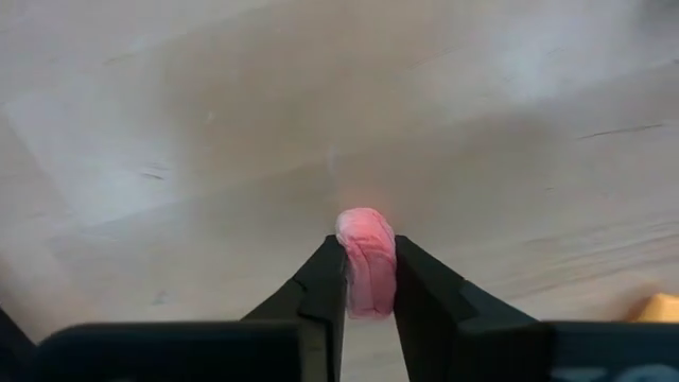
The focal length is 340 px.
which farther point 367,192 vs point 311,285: point 367,192
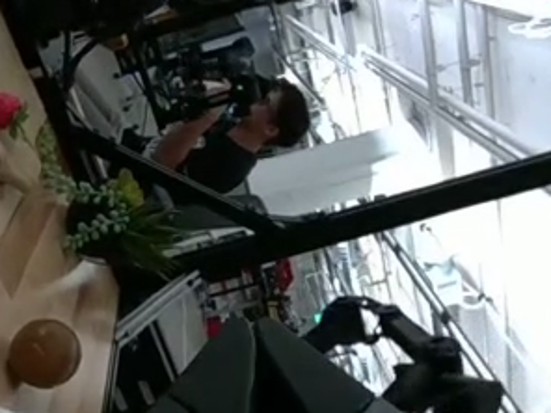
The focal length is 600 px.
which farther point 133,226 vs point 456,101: point 456,101
